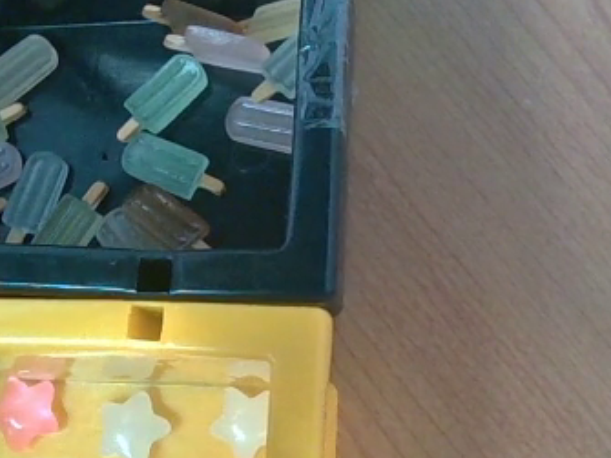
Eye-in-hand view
(1) How far is the spot at column 84, row 183 from where the picture was taken, in centimetres?
Solution: 23.3
(2) Distance between the spot at column 19, row 444 and the spot at column 569, row 134 please
Report lengths in centimetres.
Solution: 18.7
(3) Could you estimate how far the spot at column 429, row 48 is from the camera, in centimetres?
Solution: 22.9
(4) how far away is the spot at column 440, row 340 from the camera in this shot
Report lengths in centimetres.
Solution: 20.2
(5) Please determine how far apart the spot at column 201, row 13 and the spot at column 28, row 135 are. Report lengths in centimetres.
Solution: 7.1
(6) If I'm looking through this camera, how far away is the spot at column 201, row 13, in centimetres?
Solution: 22.9
